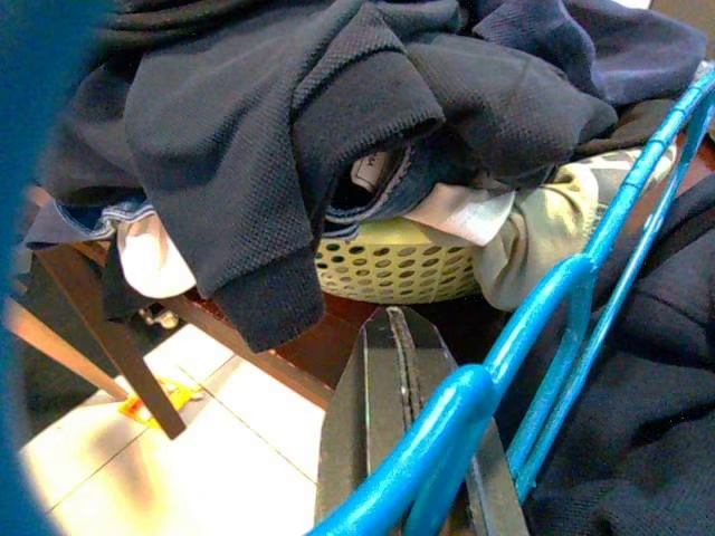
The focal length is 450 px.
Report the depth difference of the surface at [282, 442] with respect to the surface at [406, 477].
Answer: 34 inches.
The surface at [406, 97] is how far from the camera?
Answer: 4 inches.
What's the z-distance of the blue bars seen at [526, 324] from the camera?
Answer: 3 inches.
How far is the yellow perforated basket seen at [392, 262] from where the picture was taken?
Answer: 8 inches.
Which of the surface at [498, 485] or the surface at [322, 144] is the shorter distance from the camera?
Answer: The surface at [498, 485].
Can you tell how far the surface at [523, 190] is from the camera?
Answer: 7 inches.
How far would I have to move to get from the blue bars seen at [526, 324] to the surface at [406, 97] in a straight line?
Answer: 2 inches.
